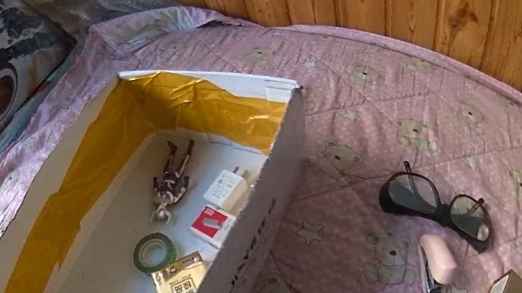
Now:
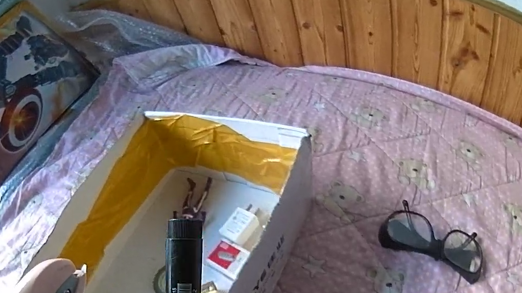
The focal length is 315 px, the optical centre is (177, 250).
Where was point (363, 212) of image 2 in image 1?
[361, 173]
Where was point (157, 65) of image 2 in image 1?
[135, 30]
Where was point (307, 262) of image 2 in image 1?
[301, 228]
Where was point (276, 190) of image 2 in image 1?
[264, 150]
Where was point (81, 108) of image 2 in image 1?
[58, 79]
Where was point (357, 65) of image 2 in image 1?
[348, 24]
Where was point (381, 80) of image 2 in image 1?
[375, 40]
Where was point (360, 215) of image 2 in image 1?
[358, 177]
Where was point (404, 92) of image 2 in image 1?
[399, 52]
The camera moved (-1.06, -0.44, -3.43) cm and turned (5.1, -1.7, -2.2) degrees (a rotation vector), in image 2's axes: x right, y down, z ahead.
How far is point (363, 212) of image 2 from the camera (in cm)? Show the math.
Match in image 1: (361, 173)
Lens distortion: too large to triangulate
Depth by eye ≈ 34.2 cm
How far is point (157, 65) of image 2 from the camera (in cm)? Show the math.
Match in image 1: (135, 30)
Lens distortion: too large to triangulate
Depth by eye ≈ 63.6 cm
